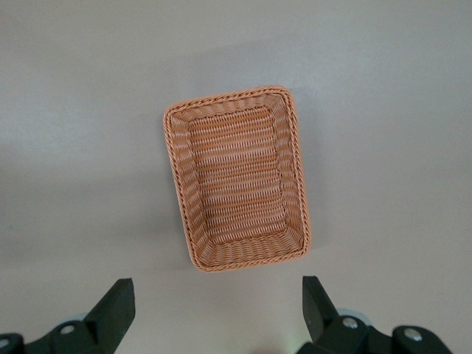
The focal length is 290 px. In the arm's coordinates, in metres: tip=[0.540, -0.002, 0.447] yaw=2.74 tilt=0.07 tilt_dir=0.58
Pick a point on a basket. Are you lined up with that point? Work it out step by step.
Basket: at (233, 145)
Going straight down, the gripper lands at: (238, 170)
Error right in the picture ≈ -0.010 m
Error up in the picture ≈ 0.051 m
Picture right, in the arm's axes = (cos(yaw), sin(yaw)) = (cos(2.74), sin(2.74)) = (-0.920, 0.391)
Picture up, in the arm's axes = (-sin(yaw), cos(yaw)) = (-0.391, -0.920)
Move = error right * picture right + error up * picture up = -0.010 * (-0.920, 0.391) + 0.051 * (-0.391, -0.920) = (-0.011, -0.051) m
Goal = tip + move = (0.540, -0.002) + (-0.011, -0.051) = (0.529, -0.053) m
Length of the move = sqrt((-0.011)^2 + (-0.051)^2) = 0.052 m
Lined up (within 0.02 m)? 0.052 >= 0.02, so no
